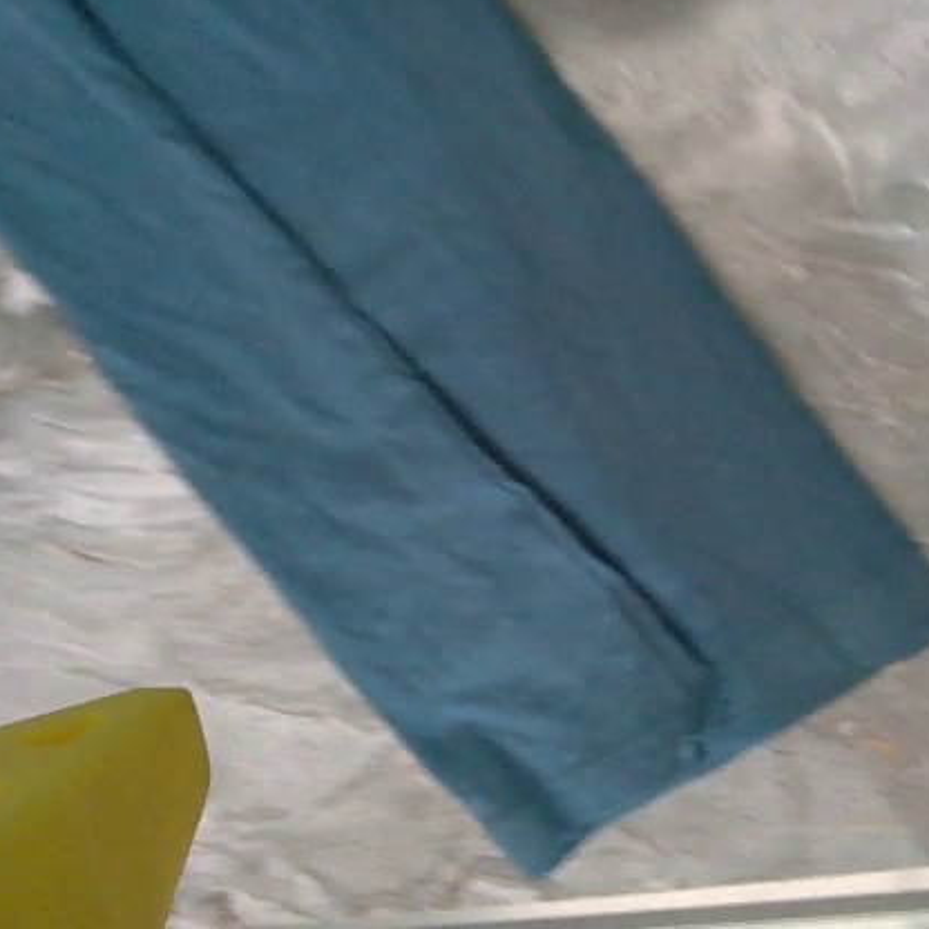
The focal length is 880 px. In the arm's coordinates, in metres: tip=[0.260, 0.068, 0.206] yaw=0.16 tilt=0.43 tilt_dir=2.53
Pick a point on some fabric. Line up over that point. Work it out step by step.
Fabric: at (403, 315)
Spot straight below the gripper: (782, 420)
Offset right in the picture ≈ -0.128 m
Offset up in the picture ≈ 0.033 m
Picture right, in the arm's axes = (cos(yaw), sin(yaw)) = (cos(0.16), sin(0.16)) = (0.987, 0.159)
Picture up, in the arm's axes = (-sin(yaw), cos(yaw)) = (-0.159, 0.987)
Move = offset right × picture right + offset up × picture up = -0.128 × (0.987, 0.159) + 0.033 × (-0.159, 0.987) = (-0.132, 0.012) m
New position = tip + move = (0.260, 0.068) + (-0.132, 0.012) = (0.128, 0.080) m
Length of the move = √((-0.132)² + 0.012²) = 0.133 m
Lined up before moving (within 0.02 m)? 0.133 ≥ 0.02, so no
